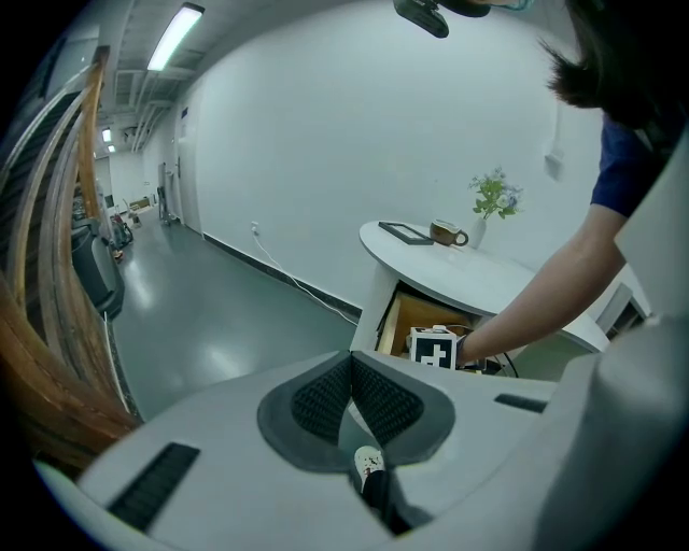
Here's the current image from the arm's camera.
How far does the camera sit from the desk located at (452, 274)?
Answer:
12.1 in
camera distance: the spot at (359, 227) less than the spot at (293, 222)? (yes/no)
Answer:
yes
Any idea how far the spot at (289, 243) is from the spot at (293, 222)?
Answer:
6.8 in
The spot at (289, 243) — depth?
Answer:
45.1 in
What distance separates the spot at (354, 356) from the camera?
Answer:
3.8 in
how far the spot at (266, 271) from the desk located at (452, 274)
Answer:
56.9 in
